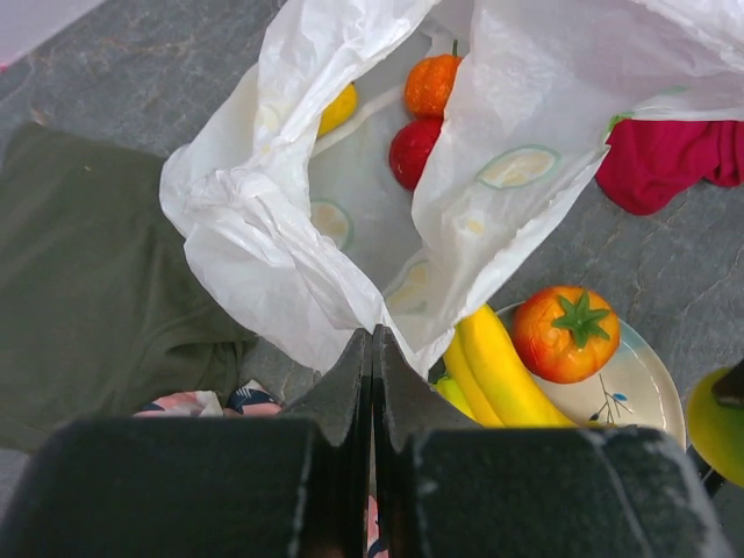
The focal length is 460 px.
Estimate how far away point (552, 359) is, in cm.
33.1
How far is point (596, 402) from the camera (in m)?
0.384
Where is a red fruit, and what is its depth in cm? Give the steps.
Position in the image: (412, 145)
Edges: (397, 179), (423, 120)
Apparent size = √((423 - 397)² + (179 - 120)²) = 64 px
Physical size ≈ 5.5 cm
Distance = focal length · physical size / apparent size = 460 · 5.5 / 64 = 39.5 cm
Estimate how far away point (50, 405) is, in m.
0.341
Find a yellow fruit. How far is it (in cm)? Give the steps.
Position in the image: (517, 400)
Edges: (486, 396), (525, 368)
Apparent size = √((525 - 486)² + (396 - 368)²) = 48 px
Physical size ≈ 3.4 cm
Distance = focal length · physical size / apparent size = 460 · 3.4 / 48 = 32.6 cm
